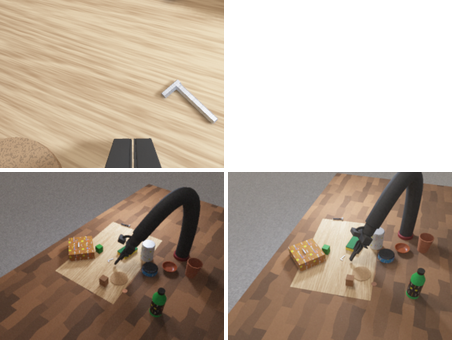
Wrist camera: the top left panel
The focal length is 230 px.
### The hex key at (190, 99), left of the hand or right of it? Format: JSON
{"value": "right"}

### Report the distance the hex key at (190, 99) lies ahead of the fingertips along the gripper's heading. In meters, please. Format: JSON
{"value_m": 0.020}

